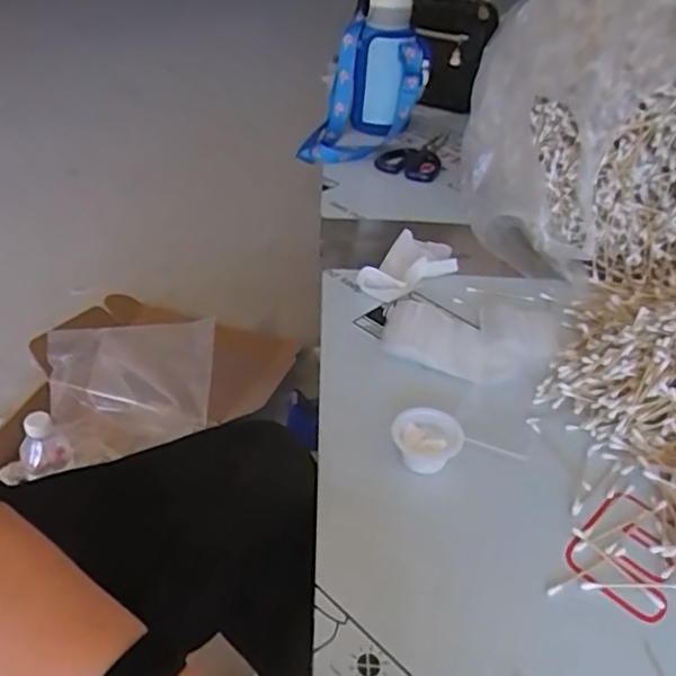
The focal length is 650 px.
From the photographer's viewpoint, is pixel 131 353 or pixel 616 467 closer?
pixel 616 467

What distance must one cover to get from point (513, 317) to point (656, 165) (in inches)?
8.55

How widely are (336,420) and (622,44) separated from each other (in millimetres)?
468

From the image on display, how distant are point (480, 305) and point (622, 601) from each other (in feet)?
1.051

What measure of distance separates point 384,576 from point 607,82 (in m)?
0.541

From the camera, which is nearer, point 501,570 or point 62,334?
point 501,570

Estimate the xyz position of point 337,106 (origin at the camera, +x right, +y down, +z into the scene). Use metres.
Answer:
(-0.001, -0.365, 1.021)

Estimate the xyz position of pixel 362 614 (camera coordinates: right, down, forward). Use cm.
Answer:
(1.6, 17.8, 41.6)

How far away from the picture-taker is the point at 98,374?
42.18 inches

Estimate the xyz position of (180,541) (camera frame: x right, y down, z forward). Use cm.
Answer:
(-11.0, 14.3, 45.5)

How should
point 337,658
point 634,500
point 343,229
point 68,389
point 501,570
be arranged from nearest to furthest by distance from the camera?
point 337,658
point 501,570
point 634,500
point 343,229
point 68,389

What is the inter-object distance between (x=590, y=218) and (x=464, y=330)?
0.197 metres

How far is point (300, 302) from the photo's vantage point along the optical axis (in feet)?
4.259

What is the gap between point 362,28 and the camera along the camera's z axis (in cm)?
94.5

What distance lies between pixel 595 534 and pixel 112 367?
821mm

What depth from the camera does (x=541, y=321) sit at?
64.3cm

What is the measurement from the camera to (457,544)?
456mm

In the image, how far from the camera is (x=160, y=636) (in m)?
0.438

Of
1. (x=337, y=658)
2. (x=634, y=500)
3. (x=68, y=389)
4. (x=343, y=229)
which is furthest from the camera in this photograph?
(x=68, y=389)

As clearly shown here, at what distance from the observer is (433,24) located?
1039 mm

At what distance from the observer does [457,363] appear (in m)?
0.587

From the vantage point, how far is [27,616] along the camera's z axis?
253mm
